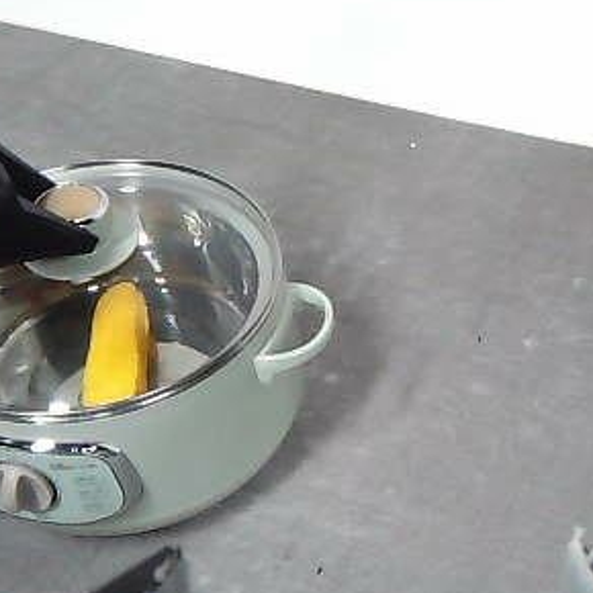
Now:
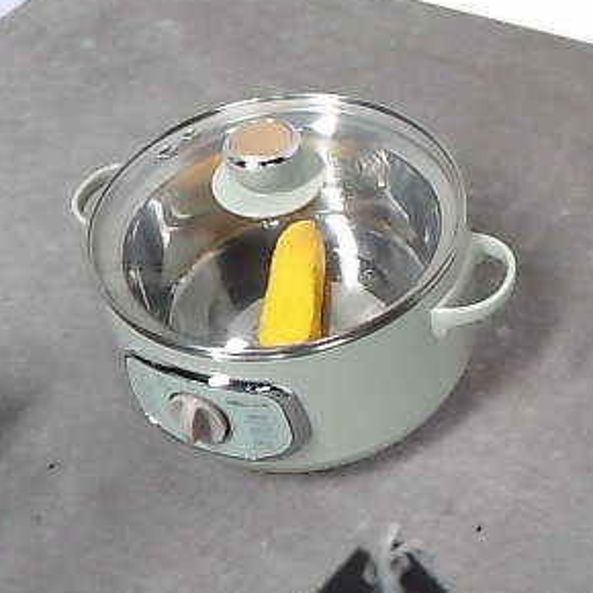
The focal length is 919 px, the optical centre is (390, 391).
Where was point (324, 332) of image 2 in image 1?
[149, 388]
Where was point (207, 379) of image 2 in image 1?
[29, 445]
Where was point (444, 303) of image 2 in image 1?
[267, 351]
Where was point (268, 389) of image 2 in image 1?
[95, 449]
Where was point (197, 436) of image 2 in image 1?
[21, 506]
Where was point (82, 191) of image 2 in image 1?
out of view
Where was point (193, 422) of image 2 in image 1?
[16, 491]
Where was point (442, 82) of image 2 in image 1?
[256, 146]
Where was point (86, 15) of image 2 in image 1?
out of view
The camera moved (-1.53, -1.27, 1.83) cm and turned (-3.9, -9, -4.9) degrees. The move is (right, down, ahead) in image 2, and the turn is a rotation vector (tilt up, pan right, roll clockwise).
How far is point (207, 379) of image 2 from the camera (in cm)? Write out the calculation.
Same point in image 1: (29, 445)
Lens distortion: small
With the camera's turn undone = (29, 445) rotated by (3.9, 9, 4.9) degrees = (187, 358)
Disparity in y = 358 − 379 = -21 px
Pixels from centre = 358 − 391 = -33 px
Depth = (focal length × move down − pixels from centre × move ahead) ÷ disparity = (919 × (-1.27) − (-33) × 1.83) ÷ (-21) = (-1167.13 − (-60.39)) ÷ (-21) = -1106.74 ÷ (-21) = 52.7 cm
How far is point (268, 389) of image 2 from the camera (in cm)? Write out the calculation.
Same point in image 1: (95, 449)
Lens distortion: small
With the camera's turn undone = (95, 449) rotated by (3.9, 9, 4.9) degrees = (247, 367)
Disparity in y = 367 − 389 = -22 px
Pixels from centre = 367 − 391 = -24 px
Depth = (focal length × move down − pixels from centre × move ahead) ÷ disparity = (919 × (-1.27) − (-24) × 1.83) ÷ (-22) = (-1167.13 − (-43.92)) ÷ (-22) = -1123.21 ÷ (-22) = 51.1 cm
